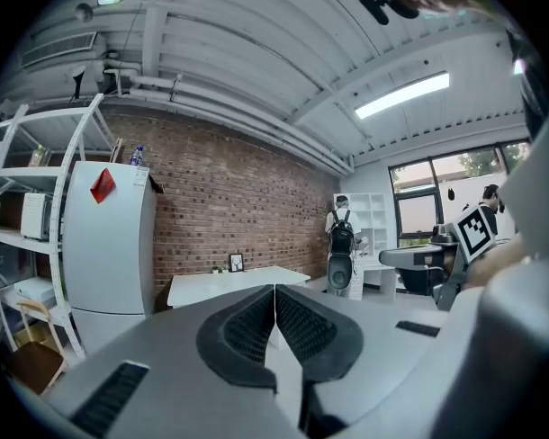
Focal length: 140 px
[request] Is the spot at pixel (311, 215) in excess of 4 m from the lens? Return a boolean.
[reply] false
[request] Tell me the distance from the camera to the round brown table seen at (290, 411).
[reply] I can't tell, because I don't see any round brown table.
[request] the depth at the desk seen at (235, 286)?
[reply] 1.01 m
